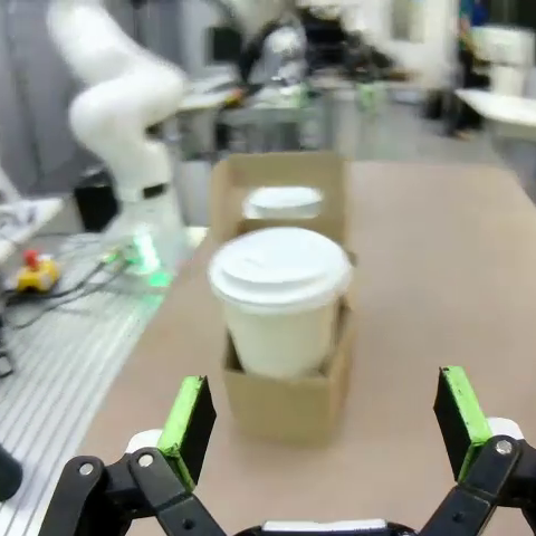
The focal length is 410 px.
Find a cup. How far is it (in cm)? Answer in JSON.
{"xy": [279, 279], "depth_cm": 24.2}
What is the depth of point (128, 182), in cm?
72.9
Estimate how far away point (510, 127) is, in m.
1.38
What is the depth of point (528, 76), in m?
3.71
